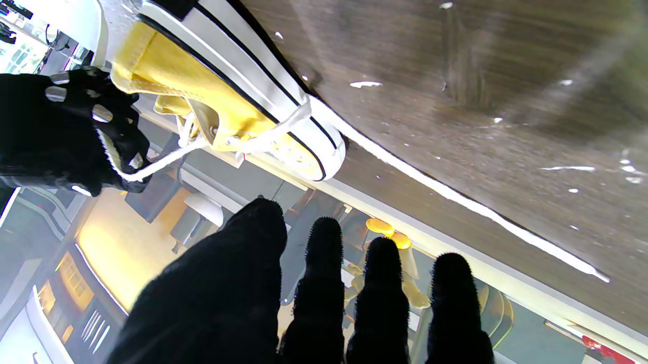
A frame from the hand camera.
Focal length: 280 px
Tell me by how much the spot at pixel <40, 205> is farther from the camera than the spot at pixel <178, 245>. Approx. 0.242 metres.
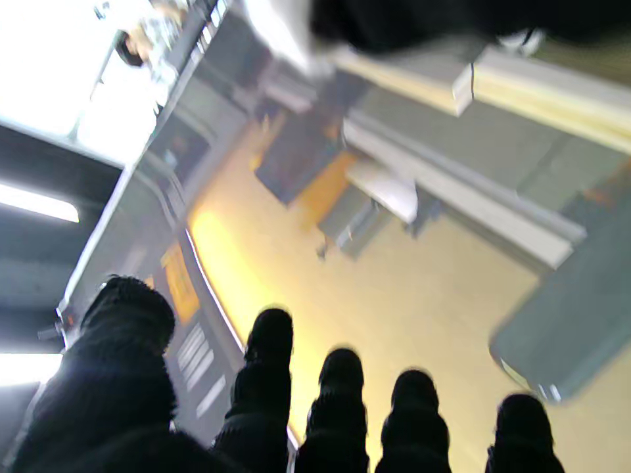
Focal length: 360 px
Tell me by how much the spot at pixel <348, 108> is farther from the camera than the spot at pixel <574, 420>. Approx. 0.299 metres.
